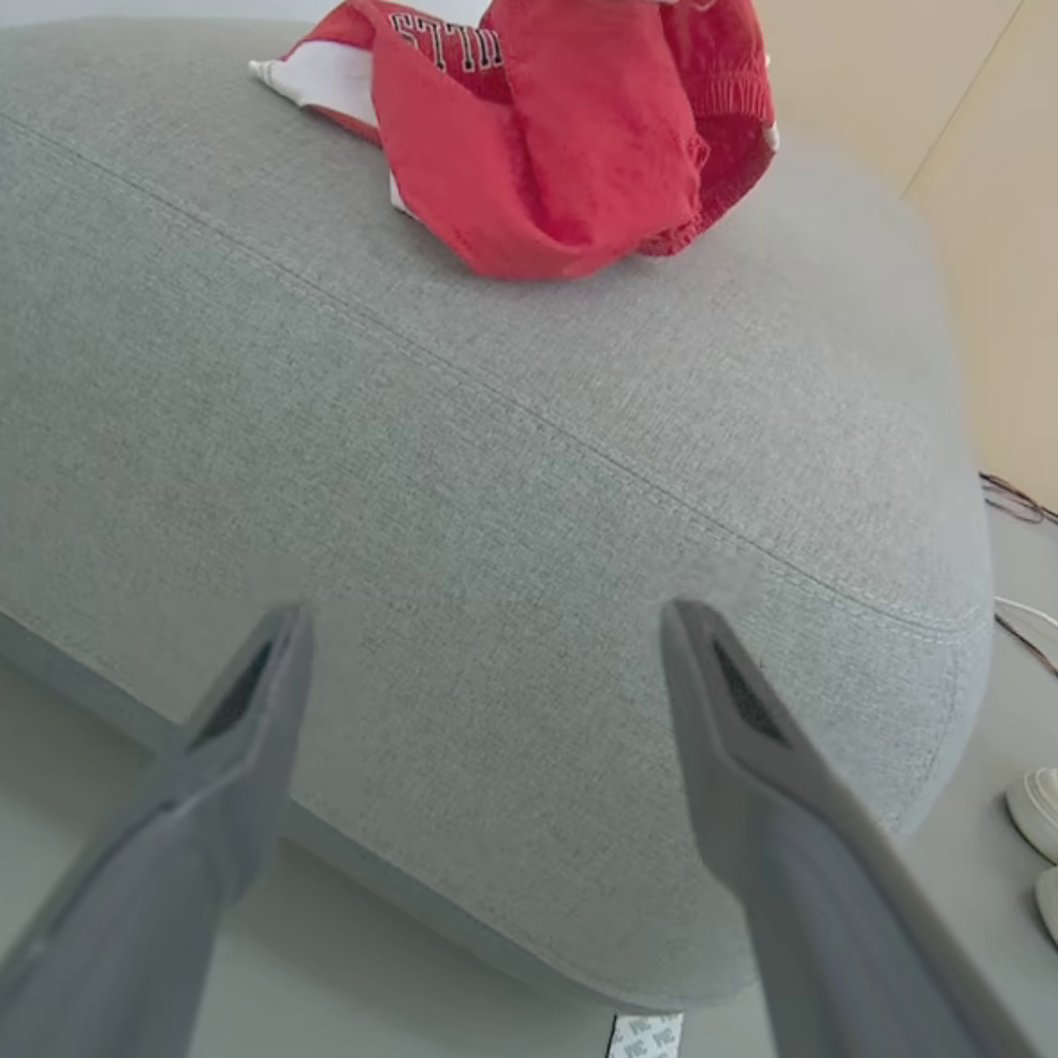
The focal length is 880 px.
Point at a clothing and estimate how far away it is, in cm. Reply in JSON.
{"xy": [572, 115], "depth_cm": 33.6}
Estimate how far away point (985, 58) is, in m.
1.085
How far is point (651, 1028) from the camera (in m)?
0.510
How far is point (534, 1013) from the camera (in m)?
0.488
